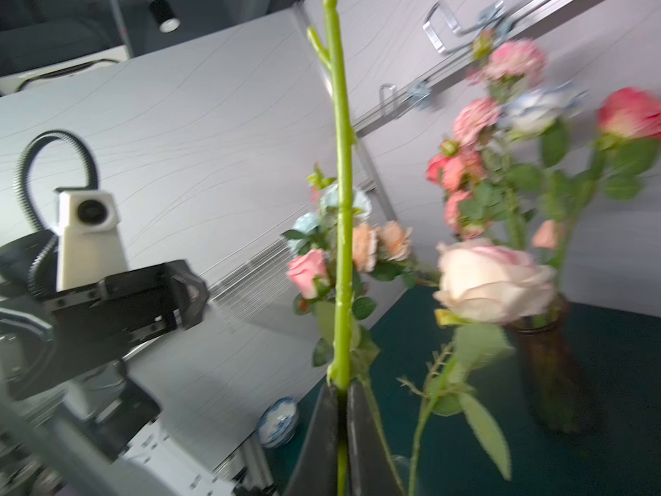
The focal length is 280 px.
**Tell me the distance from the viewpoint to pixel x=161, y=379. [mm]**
~714 mm

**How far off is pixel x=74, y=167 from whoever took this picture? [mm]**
~629 mm

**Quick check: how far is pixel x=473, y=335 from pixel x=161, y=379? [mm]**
~773 mm

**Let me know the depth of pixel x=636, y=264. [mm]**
~499 mm

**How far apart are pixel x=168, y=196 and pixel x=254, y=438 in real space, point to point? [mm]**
~650 mm

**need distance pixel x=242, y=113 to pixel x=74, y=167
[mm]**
~395 mm

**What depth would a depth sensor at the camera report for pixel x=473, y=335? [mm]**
~191 mm

